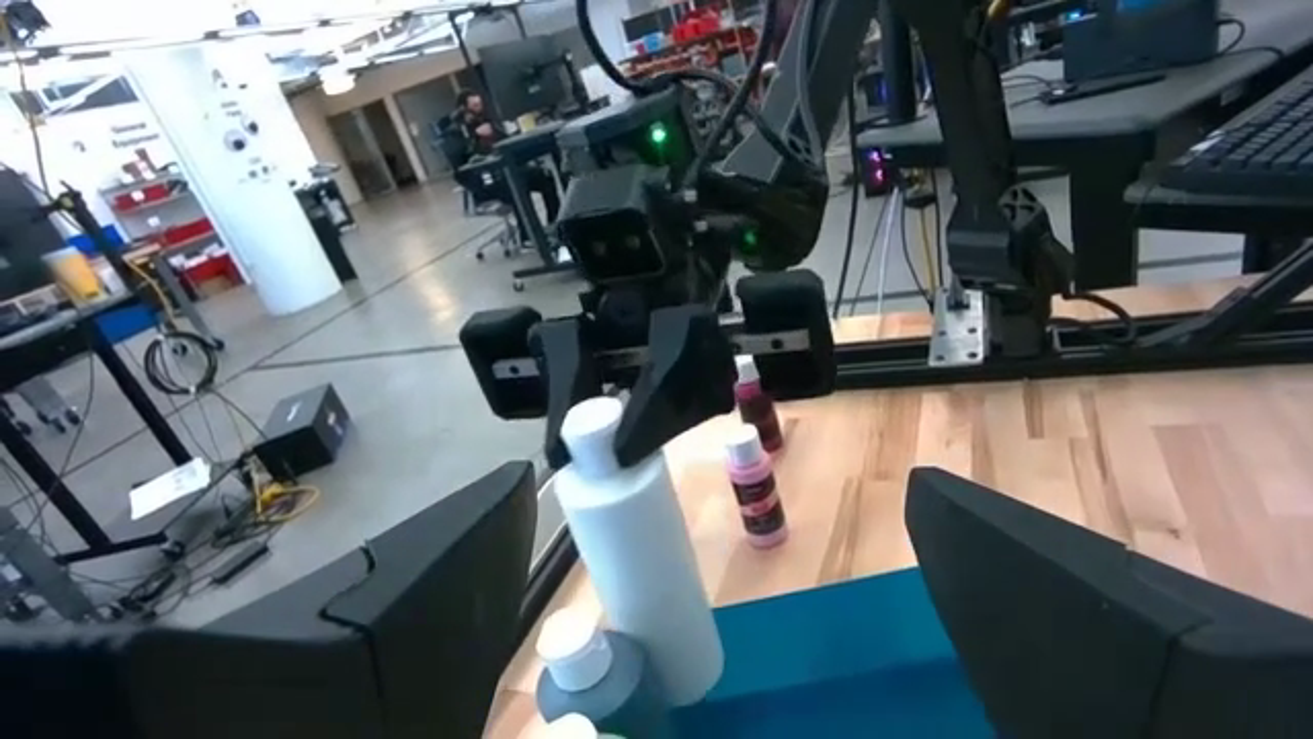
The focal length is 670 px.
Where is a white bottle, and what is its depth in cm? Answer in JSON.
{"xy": [618, 501], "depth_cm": 27.3}
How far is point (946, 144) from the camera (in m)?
0.549
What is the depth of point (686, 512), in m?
0.599
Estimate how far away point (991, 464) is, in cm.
53.8
